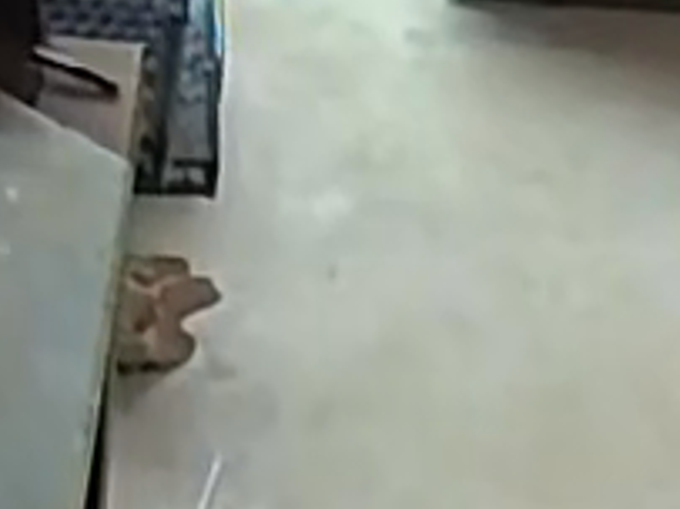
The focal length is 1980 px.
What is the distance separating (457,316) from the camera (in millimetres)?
1390

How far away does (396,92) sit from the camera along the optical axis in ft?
5.130

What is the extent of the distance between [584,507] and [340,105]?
42.6 centimetres

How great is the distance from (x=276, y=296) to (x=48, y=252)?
73.2 cm

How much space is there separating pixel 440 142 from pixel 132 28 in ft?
1.895

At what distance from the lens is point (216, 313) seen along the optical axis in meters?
1.362

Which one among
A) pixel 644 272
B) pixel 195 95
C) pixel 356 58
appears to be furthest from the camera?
pixel 356 58

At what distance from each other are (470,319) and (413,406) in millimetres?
94

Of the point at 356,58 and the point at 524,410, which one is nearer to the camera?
the point at 524,410

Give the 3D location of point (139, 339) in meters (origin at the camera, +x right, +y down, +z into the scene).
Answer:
(-0.134, 0.057, 1.324)

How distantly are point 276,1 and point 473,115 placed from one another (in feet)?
0.708

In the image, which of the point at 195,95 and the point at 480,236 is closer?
the point at 195,95

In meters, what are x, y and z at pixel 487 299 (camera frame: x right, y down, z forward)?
(0.102, 0.031, 1.402)

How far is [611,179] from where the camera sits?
150.5 centimetres

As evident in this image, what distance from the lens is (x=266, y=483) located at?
4.102 feet

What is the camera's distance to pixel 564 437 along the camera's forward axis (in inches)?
51.85

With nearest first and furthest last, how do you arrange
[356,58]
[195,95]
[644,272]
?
1. [195,95]
2. [644,272]
3. [356,58]

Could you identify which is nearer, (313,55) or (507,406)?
(507,406)

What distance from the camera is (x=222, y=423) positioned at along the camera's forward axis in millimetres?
1285

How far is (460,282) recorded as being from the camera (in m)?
1.406

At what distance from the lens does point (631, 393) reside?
134.8 cm

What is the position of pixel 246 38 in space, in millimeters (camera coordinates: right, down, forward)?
(-77, -177, 1630)

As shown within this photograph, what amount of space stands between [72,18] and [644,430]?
0.542m
